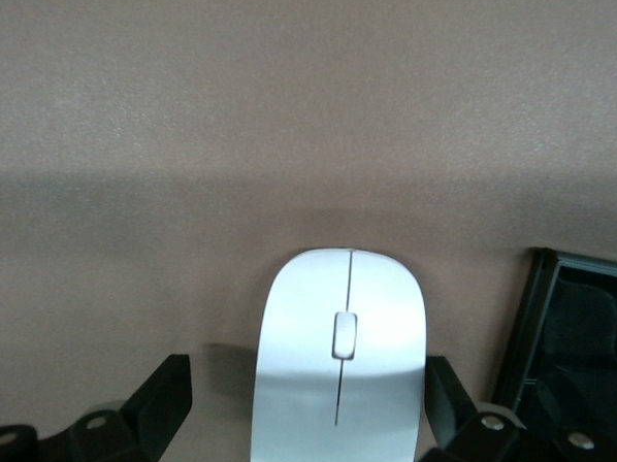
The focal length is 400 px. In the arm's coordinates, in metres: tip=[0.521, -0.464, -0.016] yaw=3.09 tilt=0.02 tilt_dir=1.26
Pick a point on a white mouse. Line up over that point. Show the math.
White mouse: at (341, 360)
Where the gripper would land: (308, 381)
Gap right in the picture ≈ 0.014 m
Gap up in the picture ≈ 0.025 m
Picture right, in the arm's axes = (cos(yaw), sin(yaw)) = (cos(3.09), sin(3.09)) = (-0.999, 0.052)
Picture up, in the arm's axes = (-sin(yaw), cos(yaw)) = (-0.052, -0.999)
Move = gap right · picture right + gap up · picture up = 0.014 · (-0.999, 0.052) + 0.025 · (-0.052, -0.999) = (-0.015, -0.024) m
Target = tip + move = (0.521, -0.464) + (-0.015, -0.024) = (0.506, -0.488) m
Distance to move = √((-0.015)² + (-0.024)²) = 0.028 m
Already lined up (within 0.02 m)? 0.028 ≥ 0.02, so no
